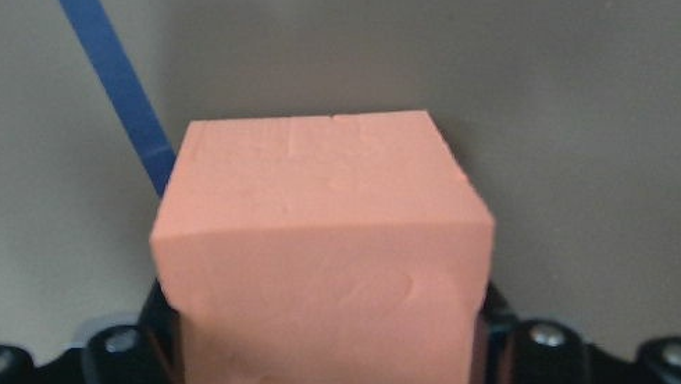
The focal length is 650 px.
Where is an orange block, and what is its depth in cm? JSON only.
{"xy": [323, 244], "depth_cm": 12.0}
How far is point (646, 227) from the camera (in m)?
0.179
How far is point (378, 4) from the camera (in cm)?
16.2
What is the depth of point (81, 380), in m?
0.100
